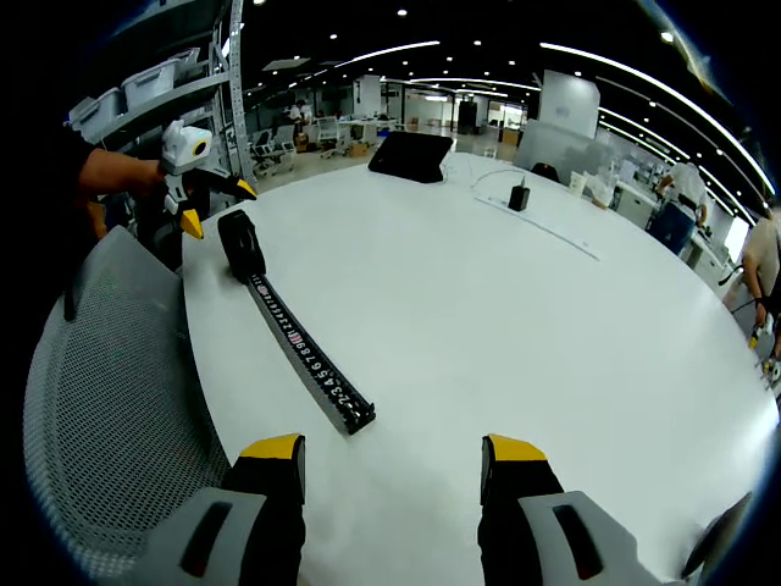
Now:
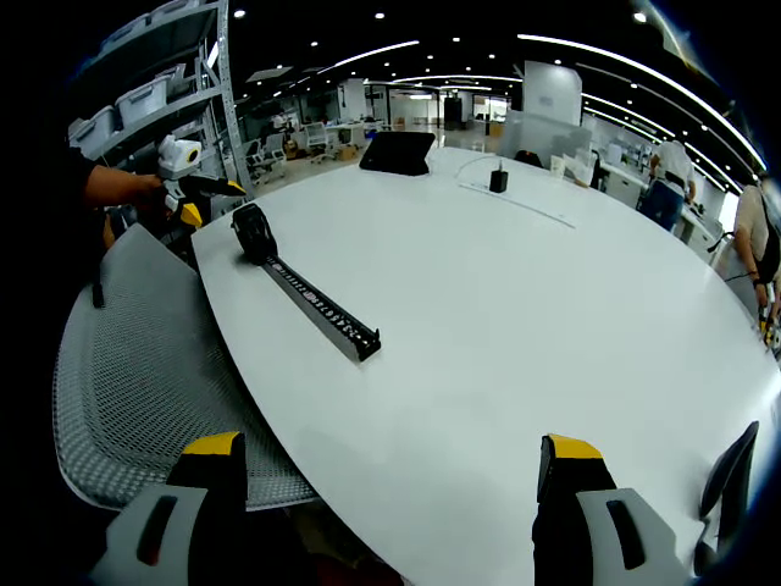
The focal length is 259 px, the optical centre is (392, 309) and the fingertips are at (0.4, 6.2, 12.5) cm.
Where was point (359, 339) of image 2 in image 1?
[350, 408]
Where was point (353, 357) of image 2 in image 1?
[341, 428]
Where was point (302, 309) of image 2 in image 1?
[285, 352]
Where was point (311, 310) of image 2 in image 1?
[295, 358]
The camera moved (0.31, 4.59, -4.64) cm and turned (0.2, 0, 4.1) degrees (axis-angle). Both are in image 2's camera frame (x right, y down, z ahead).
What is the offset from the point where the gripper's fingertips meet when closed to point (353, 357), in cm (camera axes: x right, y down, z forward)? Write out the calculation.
Same point in image 1: (341, 428)
Lens distortion: too large to triangulate
Depth by eye ≈ 21.5 cm
Right of the camera = (x − centre x) × depth / focal length = (353 − 392) × 21.5 / 259 = -3.2 cm
Down from the camera = (y − centre y) × depth / focal length = (357 − 309) × 21.5 / 259 = 4.0 cm
From the fingertips = (right, down, depth) − fingertips = (-3.2, 4.0, 21.5) − (0.4, 6.2, 12.5) = (-3.6, -2.2, 9.0) cm
Would closing now pinch that exact spot? no
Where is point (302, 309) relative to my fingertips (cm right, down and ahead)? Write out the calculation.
Same point in image 1: (285, 352)
Lens distortion: too large to triangulate
Depth by eye ≈ 25.9 cm
Right of the camera ≈ -9.4 cm
Down from the camera ≈ 0.0 cm
From the fingertips = (right, down, depth) − fingertips = (-9.4, 0.0, 25.9) − (0.4, 6.2, 12.5) = (-9.8, -6.2, 13.4) cm
Would closing now pinch that exact spot? no
